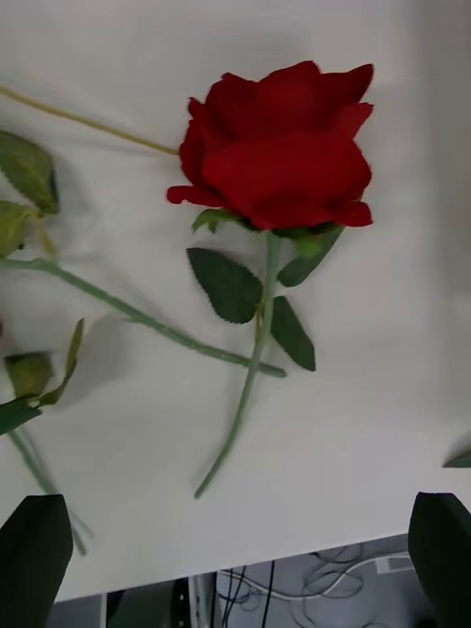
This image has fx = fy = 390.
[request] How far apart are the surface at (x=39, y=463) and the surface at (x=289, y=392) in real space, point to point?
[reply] 21.5 centimeters
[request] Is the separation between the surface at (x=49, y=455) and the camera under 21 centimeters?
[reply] No
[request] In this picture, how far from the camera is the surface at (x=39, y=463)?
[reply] 31.6 centimeters
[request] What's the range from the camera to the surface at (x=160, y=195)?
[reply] 21.1 centimeters
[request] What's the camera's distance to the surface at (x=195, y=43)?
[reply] 17.8 centimeters
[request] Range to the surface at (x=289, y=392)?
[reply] 27.3 centimeters
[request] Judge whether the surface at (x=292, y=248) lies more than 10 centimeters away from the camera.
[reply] Yes
